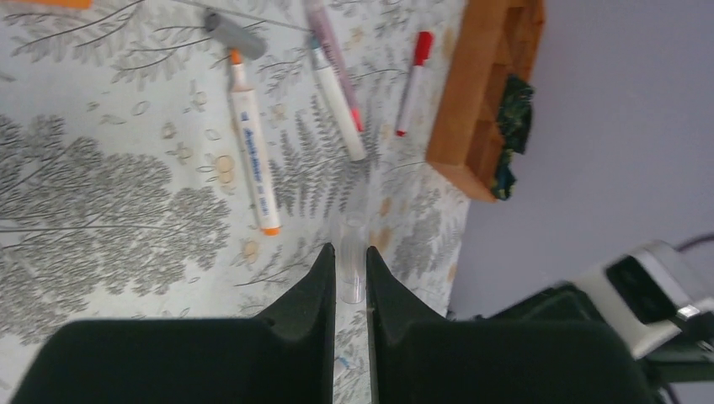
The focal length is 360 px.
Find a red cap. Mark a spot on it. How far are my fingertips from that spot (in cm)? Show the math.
Where the fingertips would meet: at (353, 251), depth ≈ 14.9 cm
Red cap: at (424, 41), depth ≈ 35.4 cm
Ahead = object depth − fingertip depth = 35.4 − 14.9 = 20.5 cm
Right of the fingertips ≈ 6.7 cm
Down from the fingertips ≈ -18.0 cm
Total distance = √(ahead² + right² + down²) = √(20.5² + 6.7² + (-18.0)²) = 28.1 cm
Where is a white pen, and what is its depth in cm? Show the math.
Location: (338, 105)
Opposite edges: (311, 39), (360, 159)
Size in the image = √((360 − 311)² + (159 − 39)²) = 130 px
Physical size ≈ 10.1 cm
Depth = focal length × physical size / size in the image = 360 × 10.1 / 130 = 28.0 cm
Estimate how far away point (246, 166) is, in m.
0.215
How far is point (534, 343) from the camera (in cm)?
3.3
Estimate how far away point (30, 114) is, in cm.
12.8
